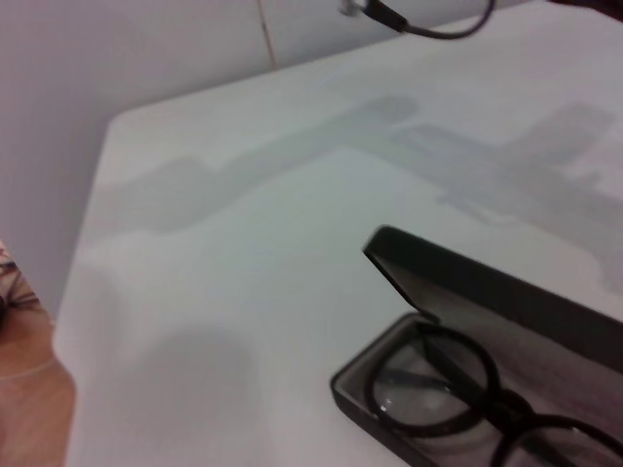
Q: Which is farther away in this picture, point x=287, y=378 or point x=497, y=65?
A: point x=497, y=65
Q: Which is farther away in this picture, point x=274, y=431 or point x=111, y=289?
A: point x=111, y=289
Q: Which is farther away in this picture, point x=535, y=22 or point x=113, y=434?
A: point x=535, y=22
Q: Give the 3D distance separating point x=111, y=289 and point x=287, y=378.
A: about 148 millimeters
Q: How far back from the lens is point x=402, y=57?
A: about 605 millimeters
